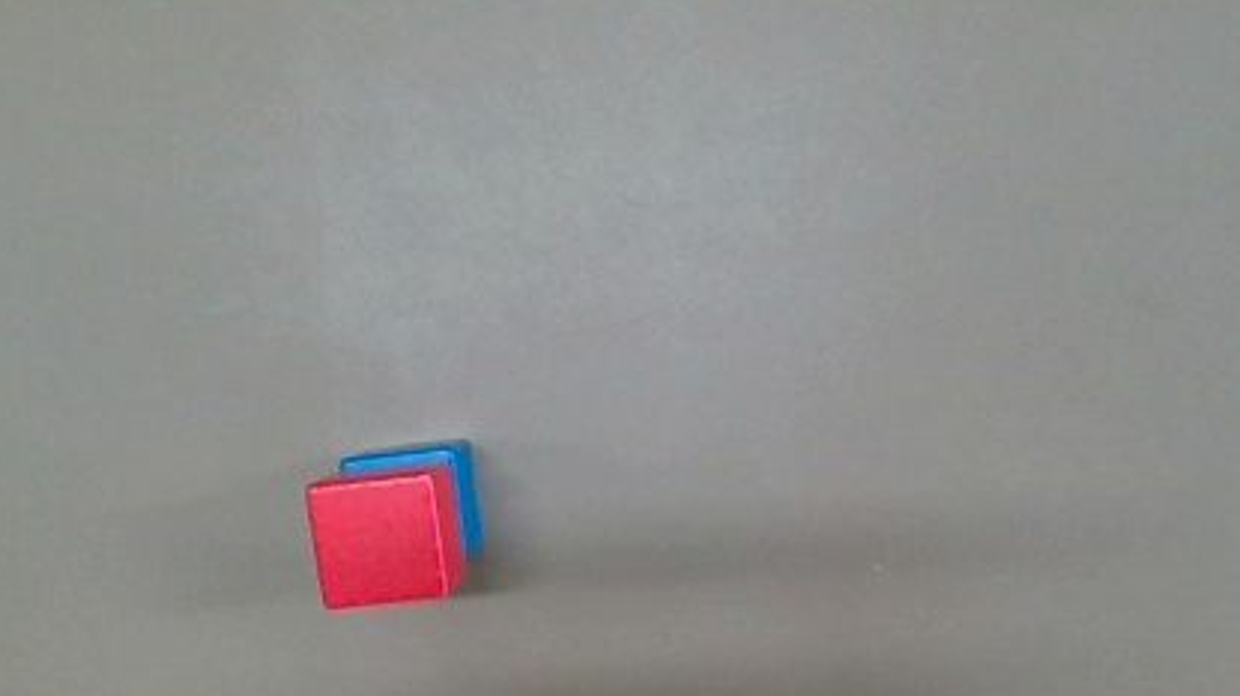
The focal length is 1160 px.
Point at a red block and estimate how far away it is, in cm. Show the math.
Pixel: (386, 542)
Edges: (314, 545), (459, 527)
Size in pixels = √((459 - 314)² + (545 - 527)²) = 146 px
Physical size ≈ 5.5 cm
Depth = focal length · physical size / size in pixels = 1160 · 5.5 / 146 = 43.7 cm
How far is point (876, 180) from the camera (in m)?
0.512
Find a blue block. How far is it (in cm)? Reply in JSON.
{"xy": [467, 497], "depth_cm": 50.4}
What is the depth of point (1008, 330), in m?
0.519
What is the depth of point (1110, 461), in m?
0.526
